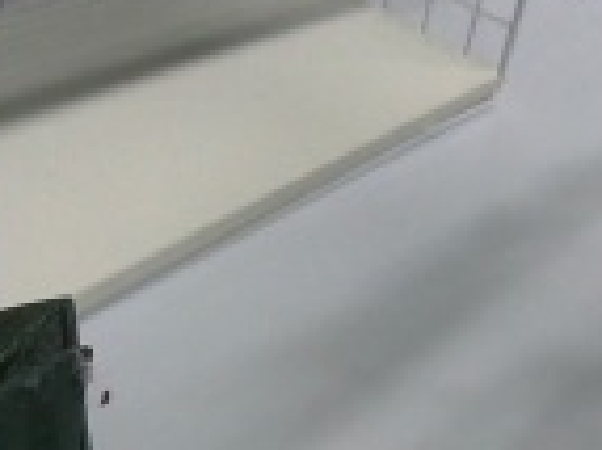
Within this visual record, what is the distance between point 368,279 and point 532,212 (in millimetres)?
89

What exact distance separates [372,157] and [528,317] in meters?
0.099

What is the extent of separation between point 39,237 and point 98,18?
14.7 centimetres

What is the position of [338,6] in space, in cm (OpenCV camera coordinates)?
(2.0, -10.6, 46.0)

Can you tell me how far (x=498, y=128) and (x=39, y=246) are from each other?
0.216 meters

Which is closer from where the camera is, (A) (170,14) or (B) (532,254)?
(B) (532,254)

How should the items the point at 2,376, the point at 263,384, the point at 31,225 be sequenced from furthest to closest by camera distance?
1. the point at 31,225
2. the point at 263,384
3. the point at 2,376

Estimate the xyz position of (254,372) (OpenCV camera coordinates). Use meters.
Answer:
(-0.014, 0.045, 0.282)

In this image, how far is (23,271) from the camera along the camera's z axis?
0.942ft

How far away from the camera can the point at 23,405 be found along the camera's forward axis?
0.262ft

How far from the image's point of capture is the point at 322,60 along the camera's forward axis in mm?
415

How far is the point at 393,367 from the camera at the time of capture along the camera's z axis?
29.0 cm

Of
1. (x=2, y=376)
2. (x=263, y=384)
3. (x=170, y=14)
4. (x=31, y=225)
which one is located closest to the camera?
(x=2, y=376)

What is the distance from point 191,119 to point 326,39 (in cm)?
9.7

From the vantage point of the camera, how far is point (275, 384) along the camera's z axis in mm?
279

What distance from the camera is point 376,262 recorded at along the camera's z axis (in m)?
0.331

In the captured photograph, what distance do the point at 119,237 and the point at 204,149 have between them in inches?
2.31

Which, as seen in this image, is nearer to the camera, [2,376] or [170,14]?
[2,376]

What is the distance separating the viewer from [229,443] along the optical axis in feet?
0.850

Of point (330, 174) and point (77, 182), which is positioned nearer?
point (77, 182)

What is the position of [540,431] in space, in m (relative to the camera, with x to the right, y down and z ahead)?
(0.075, 0.065, 0.276)

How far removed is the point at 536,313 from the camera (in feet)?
1.051

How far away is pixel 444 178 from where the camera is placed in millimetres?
380
